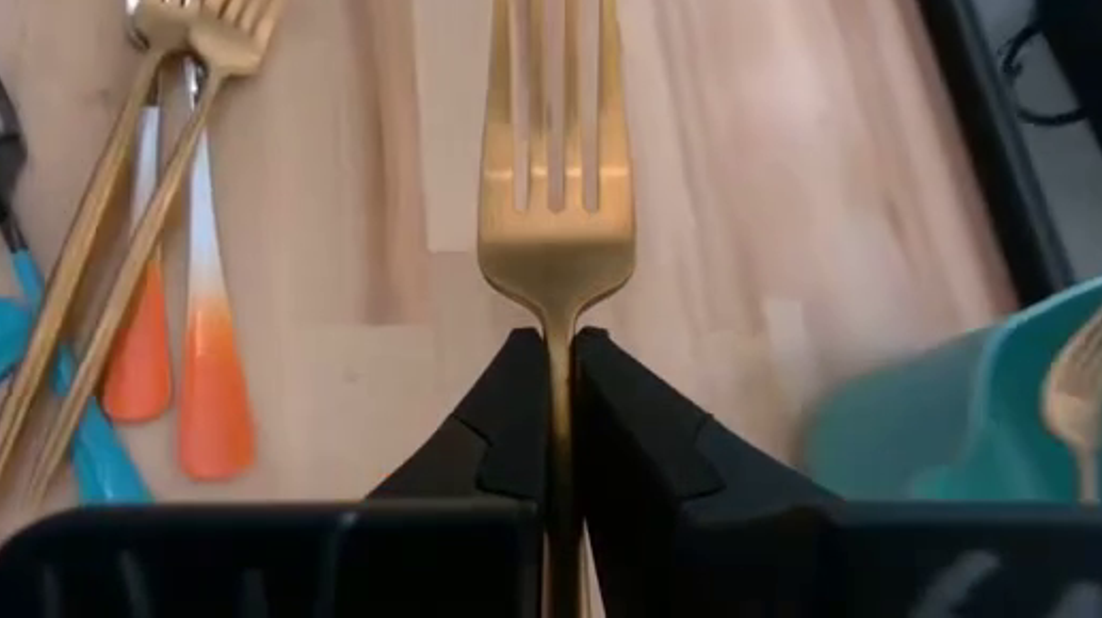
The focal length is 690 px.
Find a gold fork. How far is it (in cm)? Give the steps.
Position in the image: (555, 254)
Edges: (491, 284), (623, 284)
Size in the image = 623 - 491 = 132 px
Real size: about 2.3 cm
Depth = focal length * real size / size in the image = 690 * 2.3 / 132 = 12.0 cm
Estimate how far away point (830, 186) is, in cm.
31.7
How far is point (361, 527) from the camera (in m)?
0.035
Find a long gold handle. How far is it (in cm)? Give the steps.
Position in the image: (171, 182)
Edges: (32, 502), (215, 75)
Size in the image = sqrt((215 - 32)^2 + (502 - 75)^2) = 465 px
Real size: about 13.6 cm
Depth = focal length * real size / size in the image = 690 * 13.6 / 465 = 20.2 cm
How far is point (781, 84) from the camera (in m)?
0.328
